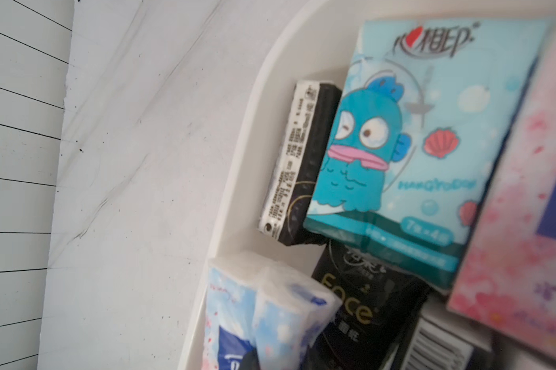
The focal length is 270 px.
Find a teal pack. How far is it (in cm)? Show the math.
Pixel: (425, 140)
Edge pixels: (343, 96), (498, 155)
Apparent size = √((498 - 343)² + (155 - 96)²) = 166 px
True size ≈ 5.0 cm
Depth = focal length × true size / apparent size = 270 × 5.0 / 166 = 8.1 cm
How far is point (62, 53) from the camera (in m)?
0.437
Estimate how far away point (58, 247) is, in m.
0.428
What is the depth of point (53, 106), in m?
0.441
